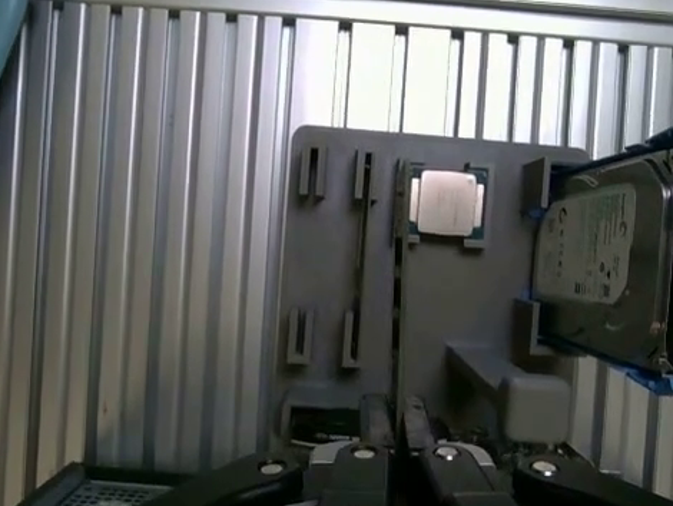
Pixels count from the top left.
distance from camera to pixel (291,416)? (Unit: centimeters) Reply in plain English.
Pixel (291,416) is at a depth of 34.9 centimeters.
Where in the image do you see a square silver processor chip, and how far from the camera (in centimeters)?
(447,207), 37.4 centimeters
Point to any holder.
(321,267)
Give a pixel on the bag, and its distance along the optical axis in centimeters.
The camera can't see the bag from here.
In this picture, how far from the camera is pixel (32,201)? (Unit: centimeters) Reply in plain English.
In this image, the depth of pixel (32,201) is roughly 39.2 centimeters.
